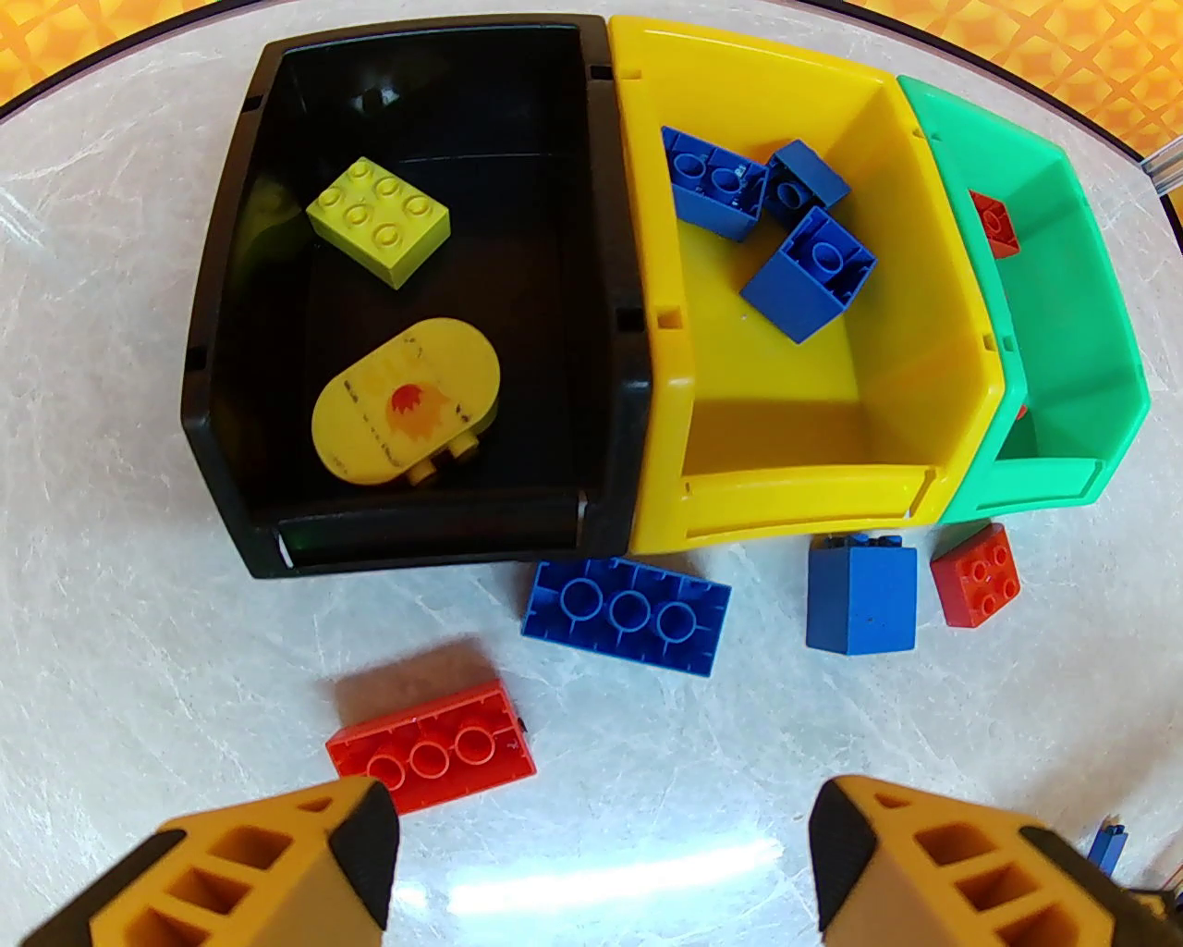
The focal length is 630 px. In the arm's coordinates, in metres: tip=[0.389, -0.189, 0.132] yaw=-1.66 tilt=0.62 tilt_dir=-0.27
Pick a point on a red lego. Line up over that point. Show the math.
Red lego: at (462, 744)
Where the gripper would land: (511, 672)
Gap right in the image ~ -0.018 m
Gap up in the image ~ -0.022 m
Image right, in the arm's axes = (cos(yaw), sin(yaw)) = (cos(-1.66), sin(-1.66)) = (-0.089, -0.996)
Image up, in the arm's axes = (-sin(yaw), cos(yaw)) = (0.996, -0.089)
Move = gap right * image right + gap up * image up = -0.018 * (-0.089, -0.996) + (-0.022) * (0.996, -0.089) = (-0.020, 0.020) m
Goal = tip + move = (0.389, -0.189) + (-0.020, 0.020) = (0.369, -0.169) m
Length of the move = sqrt((-0.020)**2 + 0.020**2) = 0.028 m
Lined up already (within 0.02 m)? 0.028 >= 0.02, so no
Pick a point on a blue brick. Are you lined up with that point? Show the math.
Blue brick: at (610, 607)
Where the gripper would land: (511, 672)
Gap right in the image ~ 0.030 m
Gap up in the image ~ 0.025 m
Image right, in the arm's axes = (cos(yaw), sin(yaw)) = (cos(-1.66), sin(-1.66)) = (-0.089, -0.996)
Image up, in the arm's axes = (-sin(yaw), cos(yaw)) = (0.996, -0.089)
Move = gap right * image right + gap up * image up = 0.030 * (-0.089, -0.996) + 0.025 * (0.996, -0.089) = (0.022, -0.032) m
Goal = tip + move = (0.389, -0.189) + (0.022, -0.032) = (0.411, -0.221) m
Length of the move = sqrt(0.022**2 + (-0.032)**2) = 0.039 m
Lined up (within 0.02 m)? 0.039 >= 0.02, so no
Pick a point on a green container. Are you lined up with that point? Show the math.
Green container: at (1069, 356)
Where the gripper would land: (511, 672)
Gap right in the image ~ 0.259 m
Gap up in the image ~ 0.131 m
Image right, in the arm's axes = (cos(yaw), sin(yaw)) = (cos(-1.66), sin(-1.66)) = (-0.089, -0.996)
Image up, in the arm's axes = (-sin(yaw), cos(yaw)) = (0.996, -0.089)
Move = gap right * image right + gap up * image up = 0.259 * (-0.089, -0.996) + 0.131 * (0.996, -0.089) = (0.107, -0.270) m
Goal = tip + move = (0.389, -0.189) + (0.107, -0.270) = (0.496, -0.459) m
Length of the move = sqrt(0.107**2 + (-0.270)**2) = 0.290 m
Lined up (within 0.02 m)? 0.290 >= 0.02, so no
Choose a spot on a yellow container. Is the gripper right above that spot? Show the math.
Yellow container: at (860, 425)
Where the gripper would land: (511, 672)
Gap right in the image ~ 0.138 m
Gap up in the image ~ 0.093 m
Image right, in the arm's axes = (cos(yaw), sin(yaw)) = (cos(-1.66), sin(-1.66)) = (-0.089, -0.996)
Image up, in the arm's axes = (-sin(yaw), cos(yaw)) = (0.996, -0.089)
Move = gap right * image right + gap up * image up = 0.138 * (-0.089, -0.996) + 0.093 * (0.996, -0.089) = (0.080, -0.146) m
Goal = tip + move = (0.389, -0.189) + (0.080, -0.146) = (0.469, -0.335) m
Length of the move = sqrt(0.080**2 + (-0.146)**2) = 0.166 m
Lined up (within 0.02 m)? 0.166 >= 0.02, so no
